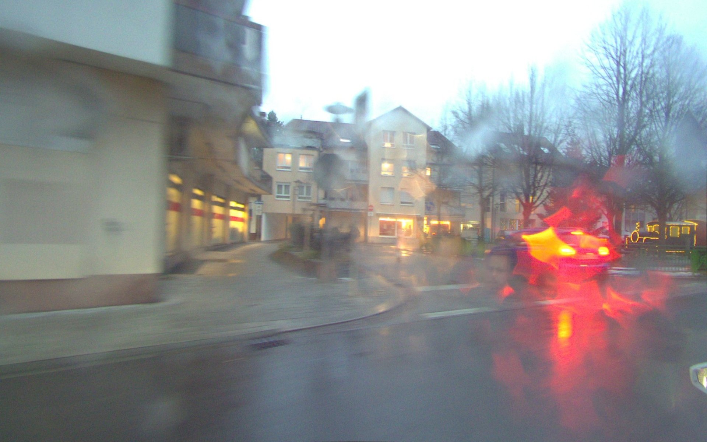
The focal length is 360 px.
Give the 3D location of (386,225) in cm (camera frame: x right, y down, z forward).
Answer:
(305, 15, 3634)

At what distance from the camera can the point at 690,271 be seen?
12.4 metres

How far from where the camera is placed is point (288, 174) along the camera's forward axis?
3470cm

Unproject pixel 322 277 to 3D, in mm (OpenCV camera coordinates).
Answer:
(-841, 1277, 8879)

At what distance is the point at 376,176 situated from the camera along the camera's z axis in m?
35.6

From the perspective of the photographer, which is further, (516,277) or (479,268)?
(479,268)

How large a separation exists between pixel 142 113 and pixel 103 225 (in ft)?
6.16

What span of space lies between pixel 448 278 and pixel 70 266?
8038mm

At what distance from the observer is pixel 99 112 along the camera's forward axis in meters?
5.81

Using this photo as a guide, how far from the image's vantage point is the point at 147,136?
242 inches

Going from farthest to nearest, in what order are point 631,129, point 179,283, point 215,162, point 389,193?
point 389,193
point 631,129
point 215,162
point 179,283

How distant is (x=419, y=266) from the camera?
12473mm

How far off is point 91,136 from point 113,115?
447 mm

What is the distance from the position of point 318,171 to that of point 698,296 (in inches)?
364

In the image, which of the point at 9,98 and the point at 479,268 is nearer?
the point at 9,98

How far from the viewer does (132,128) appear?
6054 millimetres

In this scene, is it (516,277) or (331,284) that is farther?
(516,277)

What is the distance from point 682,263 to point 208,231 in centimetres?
1984

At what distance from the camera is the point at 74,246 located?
5633 mm

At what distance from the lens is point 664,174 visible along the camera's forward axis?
1685 cm

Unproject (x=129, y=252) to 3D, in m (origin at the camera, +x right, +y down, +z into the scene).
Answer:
(-3.77, 0.45, 6.03)

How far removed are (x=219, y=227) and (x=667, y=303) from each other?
19192 mm

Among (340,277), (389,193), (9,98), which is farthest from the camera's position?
(389,193)
